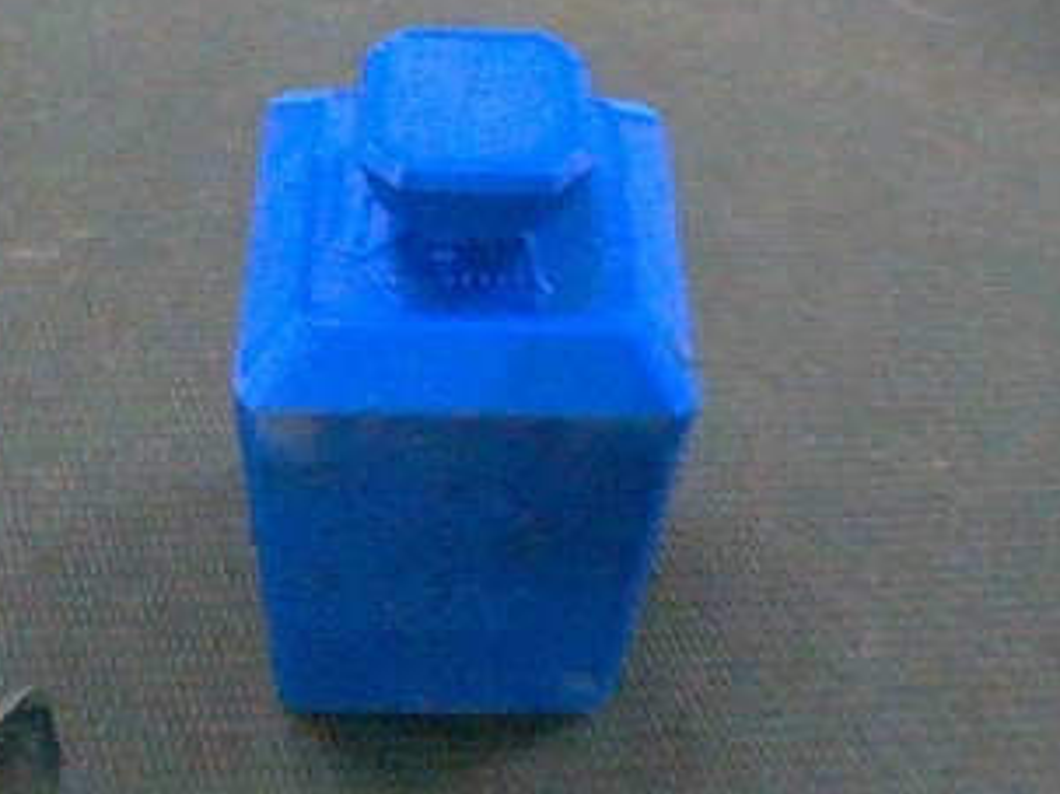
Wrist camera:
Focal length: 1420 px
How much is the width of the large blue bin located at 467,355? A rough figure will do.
Probably around 4 centimeters.
